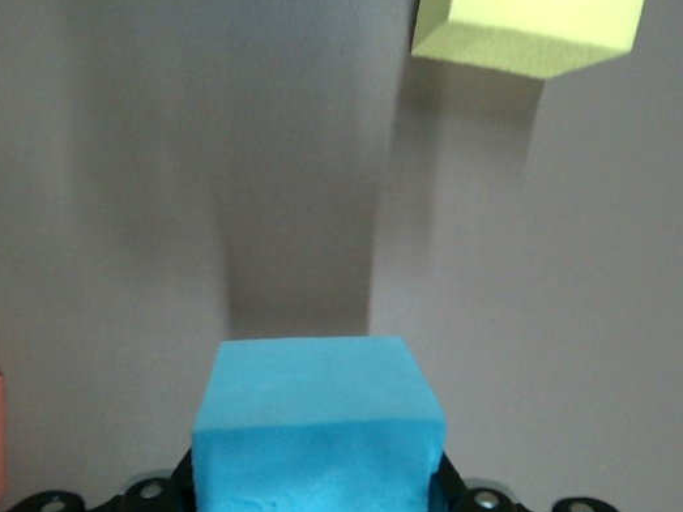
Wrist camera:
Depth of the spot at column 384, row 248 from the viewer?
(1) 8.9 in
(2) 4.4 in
1
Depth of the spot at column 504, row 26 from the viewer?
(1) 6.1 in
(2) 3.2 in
1
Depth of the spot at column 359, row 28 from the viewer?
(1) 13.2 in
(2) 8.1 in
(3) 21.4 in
2
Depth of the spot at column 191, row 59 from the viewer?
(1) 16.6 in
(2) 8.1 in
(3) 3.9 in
2
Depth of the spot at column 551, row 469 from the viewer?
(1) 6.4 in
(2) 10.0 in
2
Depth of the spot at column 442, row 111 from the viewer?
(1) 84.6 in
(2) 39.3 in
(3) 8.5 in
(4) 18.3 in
3
